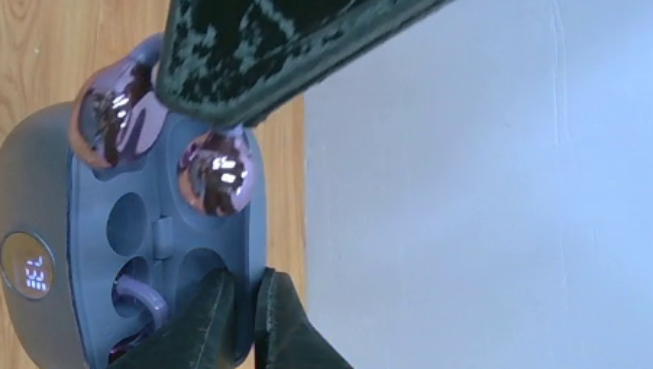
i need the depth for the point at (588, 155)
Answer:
0.506 m
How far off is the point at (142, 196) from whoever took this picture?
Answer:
0.128 m
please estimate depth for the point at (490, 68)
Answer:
0.552 m
